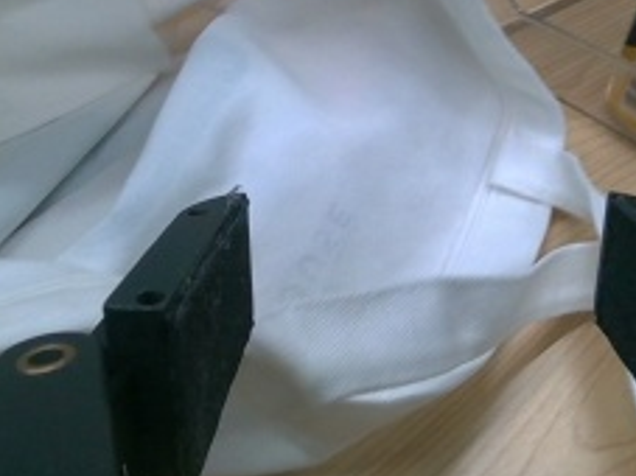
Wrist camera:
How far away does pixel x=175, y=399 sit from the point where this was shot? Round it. Approx. 3 inches.
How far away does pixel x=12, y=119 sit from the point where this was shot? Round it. Approx. 10 inches.
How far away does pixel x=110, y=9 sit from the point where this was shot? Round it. Approx. 11 inches.
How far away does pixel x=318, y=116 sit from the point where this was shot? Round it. Approx. 9 inches.
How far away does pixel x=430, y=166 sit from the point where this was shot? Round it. Approx. 9 inches.
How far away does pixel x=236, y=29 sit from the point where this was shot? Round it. Approx. 10 inches.
